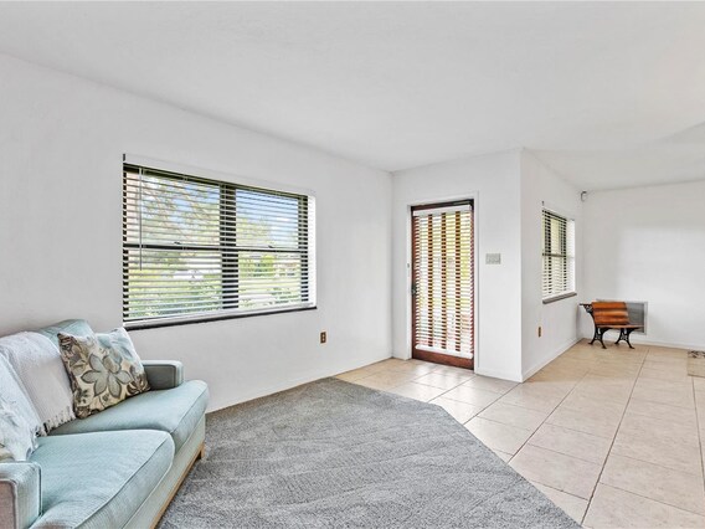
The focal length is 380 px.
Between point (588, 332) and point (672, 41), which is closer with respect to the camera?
point (672, 41)

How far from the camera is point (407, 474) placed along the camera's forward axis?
2.25m

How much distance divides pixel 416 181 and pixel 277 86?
8.58 ft

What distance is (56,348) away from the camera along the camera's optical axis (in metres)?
2.06

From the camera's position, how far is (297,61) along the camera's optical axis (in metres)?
2.32

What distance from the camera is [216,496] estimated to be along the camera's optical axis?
2.04m

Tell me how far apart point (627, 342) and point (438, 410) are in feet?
13.6

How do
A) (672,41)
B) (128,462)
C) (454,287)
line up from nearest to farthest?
(128,462) → (672,41) → (454,287)

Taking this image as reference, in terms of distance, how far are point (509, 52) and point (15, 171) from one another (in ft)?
9.73

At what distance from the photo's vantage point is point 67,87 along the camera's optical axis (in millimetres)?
2499

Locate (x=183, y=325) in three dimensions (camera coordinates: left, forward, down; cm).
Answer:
(132, 302, 48)

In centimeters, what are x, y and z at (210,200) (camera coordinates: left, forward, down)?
(120, 326, -54)

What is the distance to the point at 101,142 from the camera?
2.64 metres

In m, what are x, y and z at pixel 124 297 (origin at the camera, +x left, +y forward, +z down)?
(1.63, 2.77, 0.24)

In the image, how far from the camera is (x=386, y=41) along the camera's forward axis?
2102 millimetres

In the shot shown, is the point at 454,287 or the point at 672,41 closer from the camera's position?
the point at 672,41

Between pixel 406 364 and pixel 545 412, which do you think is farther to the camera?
pixel 406 364

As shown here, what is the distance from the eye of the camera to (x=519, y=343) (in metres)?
4.03

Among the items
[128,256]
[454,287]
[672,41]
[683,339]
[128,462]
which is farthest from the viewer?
[683,339]

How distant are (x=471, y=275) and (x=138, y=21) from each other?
3805 millimetres

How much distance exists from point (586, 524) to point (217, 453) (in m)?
2.09

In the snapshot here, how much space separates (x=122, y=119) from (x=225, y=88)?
2.53ft

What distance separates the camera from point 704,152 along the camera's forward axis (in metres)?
4.11
